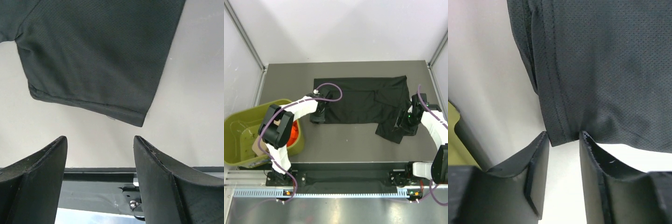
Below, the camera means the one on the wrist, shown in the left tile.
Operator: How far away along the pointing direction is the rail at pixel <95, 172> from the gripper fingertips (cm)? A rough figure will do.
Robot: 5 centimeters
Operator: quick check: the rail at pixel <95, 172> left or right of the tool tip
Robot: Left
